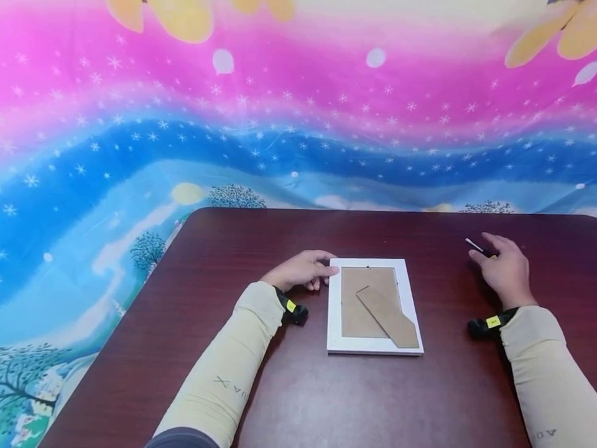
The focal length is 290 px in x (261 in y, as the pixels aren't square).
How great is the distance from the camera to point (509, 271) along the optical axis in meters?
0.456

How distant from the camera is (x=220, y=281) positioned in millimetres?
584

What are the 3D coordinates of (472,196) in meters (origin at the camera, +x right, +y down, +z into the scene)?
(0.405, -0.071, 0.653)

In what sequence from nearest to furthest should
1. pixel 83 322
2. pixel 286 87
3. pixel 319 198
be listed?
pixel 83 322 → pixel 286 87 → pixel 319 198

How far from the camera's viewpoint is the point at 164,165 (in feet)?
2.185

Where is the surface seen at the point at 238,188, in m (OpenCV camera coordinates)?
(-0.144, -0.094, 0.721)

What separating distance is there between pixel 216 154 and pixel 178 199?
17.5 centimetres

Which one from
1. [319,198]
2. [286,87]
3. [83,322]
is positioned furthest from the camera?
[319,198]

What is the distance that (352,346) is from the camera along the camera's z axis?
0.454 meters

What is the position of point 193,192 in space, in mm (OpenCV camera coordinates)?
(-257, -87, 746)

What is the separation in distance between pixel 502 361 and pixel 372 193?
42.7 centimetres

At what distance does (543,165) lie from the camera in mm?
570

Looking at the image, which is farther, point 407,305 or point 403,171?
point 403,171

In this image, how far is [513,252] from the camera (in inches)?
18.57

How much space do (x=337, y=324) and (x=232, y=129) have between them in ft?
1.411

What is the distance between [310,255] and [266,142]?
26.8 cm

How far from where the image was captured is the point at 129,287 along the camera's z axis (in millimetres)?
572

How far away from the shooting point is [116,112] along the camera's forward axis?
0.553 m

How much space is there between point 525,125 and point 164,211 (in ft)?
2.491

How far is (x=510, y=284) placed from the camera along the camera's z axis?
446 millimetres

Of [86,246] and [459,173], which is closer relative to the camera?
[86,246]

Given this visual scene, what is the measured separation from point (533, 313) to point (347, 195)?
17.19 inches

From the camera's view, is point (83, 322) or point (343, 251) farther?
point (343, 251)
